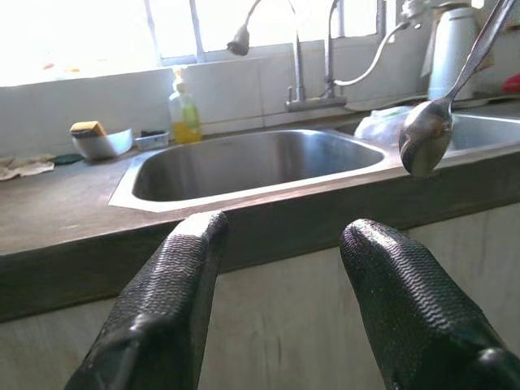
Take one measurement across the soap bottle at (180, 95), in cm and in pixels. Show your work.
True size ≈ 17.8 cm
Opposite edges: (176, 69), (188, 142)
Size in the image = √((188 − 176)² + (142 − 69)²) = 74 px
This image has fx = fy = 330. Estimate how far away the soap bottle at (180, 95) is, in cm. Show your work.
Depth = focal length × true size / size in the image = 330 × 17.8 / 74 = 79.4 cm
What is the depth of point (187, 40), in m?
0.915
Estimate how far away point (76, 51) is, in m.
0.916
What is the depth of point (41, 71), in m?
0.920
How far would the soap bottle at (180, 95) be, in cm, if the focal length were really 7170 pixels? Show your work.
Depth = focal length × true size / size in the image = 7170 × 17.8 / 74 = 1724.7 cm
